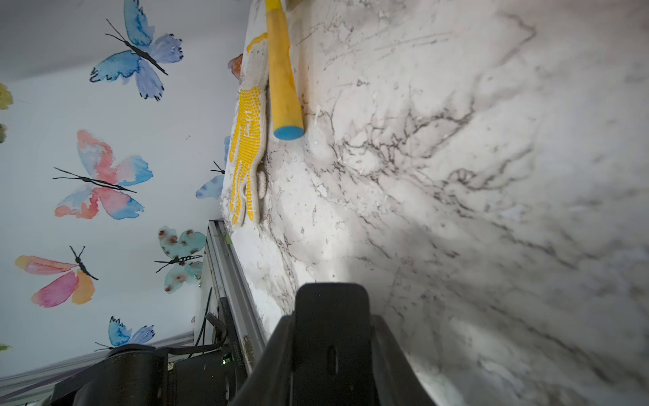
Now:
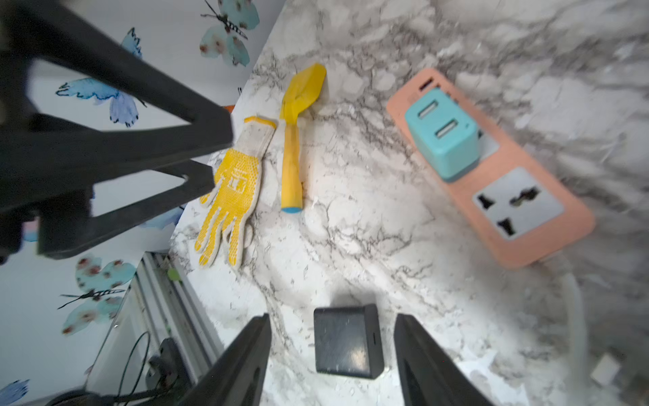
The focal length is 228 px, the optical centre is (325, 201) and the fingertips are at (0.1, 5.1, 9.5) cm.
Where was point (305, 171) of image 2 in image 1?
[304, 76]
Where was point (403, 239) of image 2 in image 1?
[455, 114]
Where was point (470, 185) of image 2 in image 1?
out of view
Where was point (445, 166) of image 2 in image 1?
out of view
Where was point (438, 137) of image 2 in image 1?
out of view
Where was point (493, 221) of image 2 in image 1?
out of view
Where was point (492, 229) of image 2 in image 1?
out of view
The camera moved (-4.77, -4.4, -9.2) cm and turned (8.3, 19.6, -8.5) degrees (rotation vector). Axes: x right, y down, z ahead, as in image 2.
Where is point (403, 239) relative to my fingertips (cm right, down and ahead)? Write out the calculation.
Same point in image 1: (455, 114)
Lens distortion: small, but non-square pixels can throw off triangulation
Estimated depth ≈ 20.3 cm
Right of the camera ≈ 7.0 cm
Down from the camera ≈ 3.1 cm
From the fingertips = (right, down, depth) - fingertips = (7.0, 3.1, 20.3) - (0.1, 5.1, 9.5) = (6.9, -2.0, 10.8) cm
Between the fingers? no
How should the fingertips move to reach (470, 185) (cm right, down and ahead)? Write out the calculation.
Same point in image 1: out of view, so can't triangulate
Estimated depth ≈ 15.8 cm
Right of the camera = (x - centre x) * depth / focal length = (470 - 325) * 15.8 / 228 = 10.0 cm
Down from the camera = (y - centre y) * depth / focal length = (185 - 201) * 15.8 / 228 = -1.1 cm
From the fingertips = (right, down, depth) - fingertips = (10.0, -1.1, 15.8) - (0.1, 5.1, 9.5) = (9.9, -6.2, 6.3) cm
Between the fingers? no
